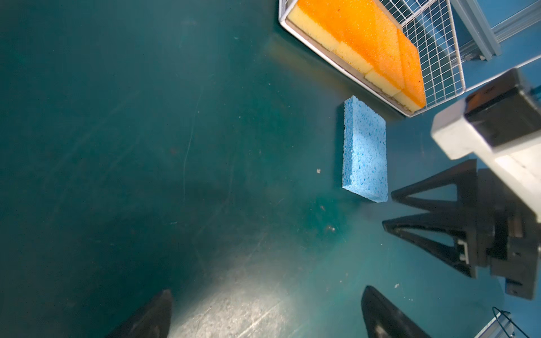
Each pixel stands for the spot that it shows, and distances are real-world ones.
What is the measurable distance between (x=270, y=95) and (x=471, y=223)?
203 mm

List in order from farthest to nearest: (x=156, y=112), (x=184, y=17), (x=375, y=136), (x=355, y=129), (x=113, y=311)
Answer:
1. (x=375, y=136)
2. (x=355, y=129)
3. (x=184, y=17)
4. (x=156, y=112)
5. (x=113, y=311)

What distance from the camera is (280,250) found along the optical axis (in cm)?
16.6

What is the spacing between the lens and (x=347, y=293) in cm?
20.1

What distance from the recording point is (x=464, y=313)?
1.157ft

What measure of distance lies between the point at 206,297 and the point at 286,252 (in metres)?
0.072

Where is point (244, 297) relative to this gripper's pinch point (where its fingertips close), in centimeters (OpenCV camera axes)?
(-1.6, 2.8, 5.0)

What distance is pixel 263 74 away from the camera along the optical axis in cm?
18.7

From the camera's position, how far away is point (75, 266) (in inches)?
3.94

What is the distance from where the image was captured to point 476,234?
15.0 centimetres

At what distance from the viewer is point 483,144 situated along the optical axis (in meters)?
0.116

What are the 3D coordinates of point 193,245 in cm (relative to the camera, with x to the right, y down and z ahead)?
(-5.1, 3.8, 13.1)

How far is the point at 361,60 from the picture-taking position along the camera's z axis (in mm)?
242

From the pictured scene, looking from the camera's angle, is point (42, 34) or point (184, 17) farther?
point (184, 17)

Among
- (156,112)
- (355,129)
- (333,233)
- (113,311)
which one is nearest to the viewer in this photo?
(113,311)

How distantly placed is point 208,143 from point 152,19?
9.4cm

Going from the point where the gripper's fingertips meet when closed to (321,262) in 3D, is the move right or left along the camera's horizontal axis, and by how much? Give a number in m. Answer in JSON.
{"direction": "right", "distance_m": 0.055}

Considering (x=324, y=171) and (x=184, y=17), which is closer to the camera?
(x=184, y=17)

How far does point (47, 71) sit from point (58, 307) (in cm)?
11.9

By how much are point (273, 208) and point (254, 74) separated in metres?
0.121

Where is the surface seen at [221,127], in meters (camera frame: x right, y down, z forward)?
(-0.037, -0.044, 0.155)

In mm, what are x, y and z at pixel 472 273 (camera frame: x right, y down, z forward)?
(173, 68, 159)

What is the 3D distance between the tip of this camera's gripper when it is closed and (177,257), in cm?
6.6

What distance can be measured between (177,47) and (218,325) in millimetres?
194

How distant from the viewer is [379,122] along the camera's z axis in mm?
265

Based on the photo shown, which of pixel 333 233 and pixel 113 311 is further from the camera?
pixel 333 233

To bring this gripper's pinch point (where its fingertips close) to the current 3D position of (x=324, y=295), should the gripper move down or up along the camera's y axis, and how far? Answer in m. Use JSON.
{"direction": "down", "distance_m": 0.049}
